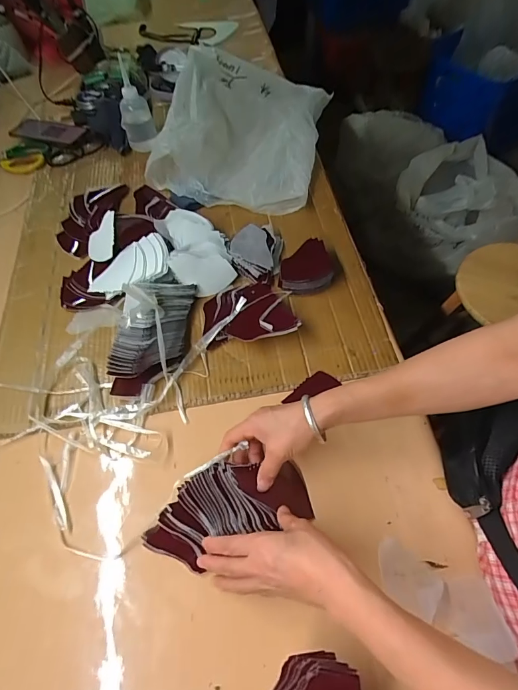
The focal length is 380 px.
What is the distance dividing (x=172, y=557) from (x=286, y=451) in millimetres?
187

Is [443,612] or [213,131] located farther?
[213,131]

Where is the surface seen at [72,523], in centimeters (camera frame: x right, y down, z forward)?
(-22.8, 21.8, 46.9)

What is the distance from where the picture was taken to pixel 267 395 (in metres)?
0.552

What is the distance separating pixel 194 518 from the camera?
44.1 cm

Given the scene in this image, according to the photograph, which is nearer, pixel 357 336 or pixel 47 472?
pixel 47 472

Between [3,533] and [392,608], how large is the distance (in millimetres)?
454

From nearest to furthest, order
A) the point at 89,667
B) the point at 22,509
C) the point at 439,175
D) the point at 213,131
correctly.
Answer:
the point at 89,667 → the point at 22,509 → the point at 213,131 → the point at 439,175

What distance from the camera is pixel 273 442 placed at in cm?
43.0

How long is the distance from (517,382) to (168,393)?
42.3 cm

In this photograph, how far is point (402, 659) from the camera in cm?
28.7

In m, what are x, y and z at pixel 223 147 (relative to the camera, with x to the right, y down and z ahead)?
(-0.078, -0.433, 0.839)

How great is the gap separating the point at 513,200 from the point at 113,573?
1.727 meters

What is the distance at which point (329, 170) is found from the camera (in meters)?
1.479

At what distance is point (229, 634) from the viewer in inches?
16.18

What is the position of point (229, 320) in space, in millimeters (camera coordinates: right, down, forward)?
(-45, -38, 581)

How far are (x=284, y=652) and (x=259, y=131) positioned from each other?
36.74 inches

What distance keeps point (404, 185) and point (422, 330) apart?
72.1 centimetres

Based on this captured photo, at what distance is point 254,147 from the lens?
32.71 inches

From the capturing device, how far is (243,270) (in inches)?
25.17

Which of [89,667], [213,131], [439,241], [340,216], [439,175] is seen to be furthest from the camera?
[439,175]

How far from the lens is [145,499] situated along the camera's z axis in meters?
0.484

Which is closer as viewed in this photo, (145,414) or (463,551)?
(463,551)
